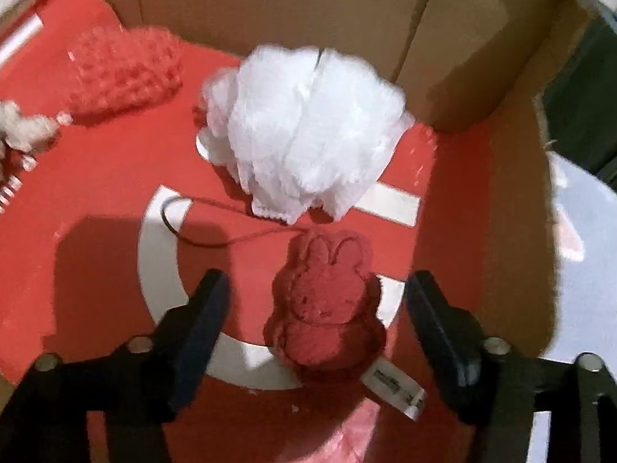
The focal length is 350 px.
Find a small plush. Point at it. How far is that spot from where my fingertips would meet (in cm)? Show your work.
Where the fingertips would meet: at (318, 283), depth ≈ 12.9 cm
Small plush: at (329, 334), depth ≈ 12.2 cm
Ahead = object depth - fingertip depth = 12.2 - 12.9 = -0.7 cm
Right of the fingertips ≈ 0.4 cm
Down from the fingertips ≈ 1.9 cm
Straight-line distance = √(ahead² + right² + down²) = √((-0.7)² + 0.4² + 1.9²) = 2.1 cm
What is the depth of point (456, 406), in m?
0.07
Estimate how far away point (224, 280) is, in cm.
11.0
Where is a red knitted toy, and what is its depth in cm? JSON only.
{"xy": [124, 69], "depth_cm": 16.4}
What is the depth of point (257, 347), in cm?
14.1
